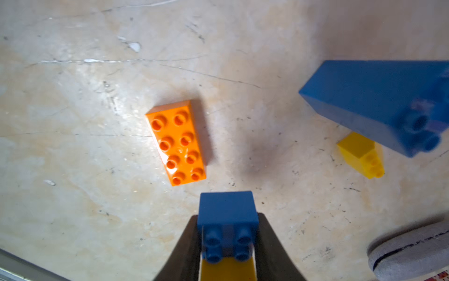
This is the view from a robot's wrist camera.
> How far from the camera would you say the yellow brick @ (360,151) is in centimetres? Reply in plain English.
14.7 centimeters, roughly.
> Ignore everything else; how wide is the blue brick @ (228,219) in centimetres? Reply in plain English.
Approximately 3.1 centimeters.
